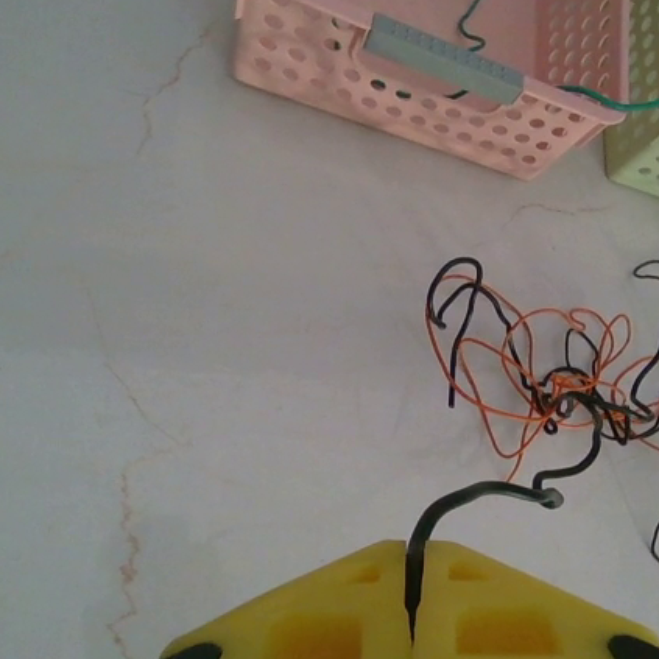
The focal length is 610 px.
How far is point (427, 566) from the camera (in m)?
0.08
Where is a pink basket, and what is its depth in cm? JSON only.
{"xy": [555, 28], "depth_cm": 41.0}
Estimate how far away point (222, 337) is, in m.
0.29
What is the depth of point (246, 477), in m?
0.28
